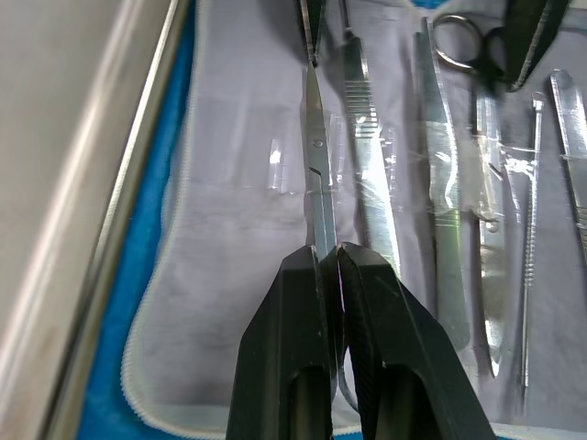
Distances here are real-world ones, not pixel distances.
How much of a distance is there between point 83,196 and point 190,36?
67 mm

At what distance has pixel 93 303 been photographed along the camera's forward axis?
0.318 feet

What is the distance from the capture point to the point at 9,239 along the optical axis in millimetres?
111

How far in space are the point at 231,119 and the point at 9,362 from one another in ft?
0.315

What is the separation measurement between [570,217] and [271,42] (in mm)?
124

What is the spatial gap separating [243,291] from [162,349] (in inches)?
1.08

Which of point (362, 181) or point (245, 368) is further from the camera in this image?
point (362, 181)

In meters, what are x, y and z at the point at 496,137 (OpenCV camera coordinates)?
(0.074, -0.030, 0.130)

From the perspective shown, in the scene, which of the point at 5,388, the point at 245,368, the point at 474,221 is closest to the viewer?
the point at 245,368

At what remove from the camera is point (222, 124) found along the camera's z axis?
0.402ft

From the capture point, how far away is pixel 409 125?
12.8 cm

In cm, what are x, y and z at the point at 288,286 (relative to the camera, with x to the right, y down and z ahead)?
(-0.1, 1.4, 7.4)

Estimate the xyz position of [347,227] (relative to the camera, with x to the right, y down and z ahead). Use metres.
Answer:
(0.017, 0.003, 0.115)

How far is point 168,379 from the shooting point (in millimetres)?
98

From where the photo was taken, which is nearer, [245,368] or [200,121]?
[245,368]

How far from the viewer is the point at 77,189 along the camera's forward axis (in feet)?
0.363

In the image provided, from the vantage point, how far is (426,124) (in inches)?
5.07

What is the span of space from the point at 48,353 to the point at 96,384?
1.6 centimetres

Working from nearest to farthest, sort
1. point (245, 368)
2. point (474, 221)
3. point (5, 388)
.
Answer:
point (245, 368) → point (5, 388) → point (474, 221)

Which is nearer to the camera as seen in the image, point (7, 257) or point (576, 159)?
point (7, 257)

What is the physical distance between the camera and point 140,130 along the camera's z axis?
4.48 inches

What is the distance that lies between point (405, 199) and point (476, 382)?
59 millimetres

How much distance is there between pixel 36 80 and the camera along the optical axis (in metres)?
0.127
